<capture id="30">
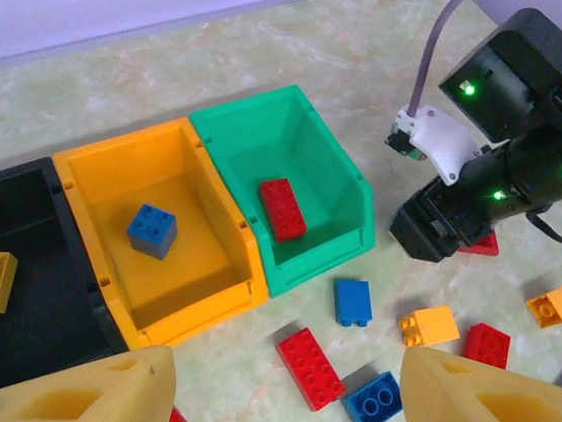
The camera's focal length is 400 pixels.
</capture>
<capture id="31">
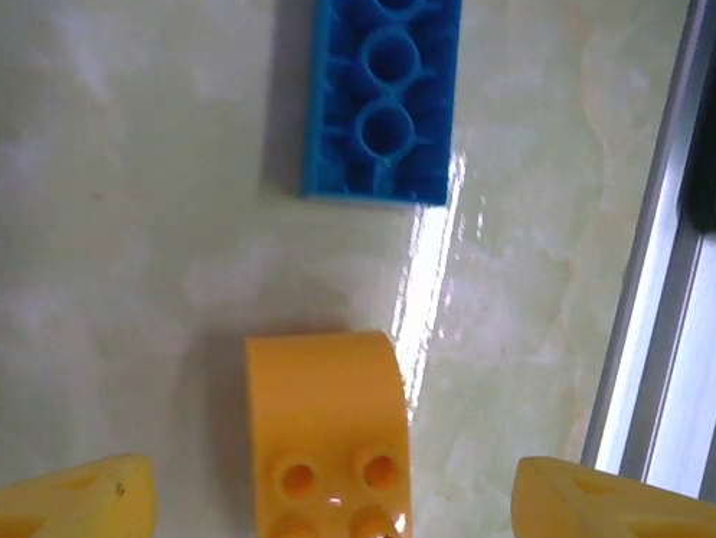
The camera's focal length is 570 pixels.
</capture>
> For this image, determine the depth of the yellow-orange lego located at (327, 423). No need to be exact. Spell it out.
four inches
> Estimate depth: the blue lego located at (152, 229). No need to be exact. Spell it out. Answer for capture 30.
fourteen inches
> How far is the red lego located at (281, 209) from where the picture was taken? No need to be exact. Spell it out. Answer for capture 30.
sixteen inches
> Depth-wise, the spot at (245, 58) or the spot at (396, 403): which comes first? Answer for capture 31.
the spot at (396, 403)
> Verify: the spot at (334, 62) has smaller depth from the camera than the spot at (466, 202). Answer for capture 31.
yes
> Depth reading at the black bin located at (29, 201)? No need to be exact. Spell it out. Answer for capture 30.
fourteen inches
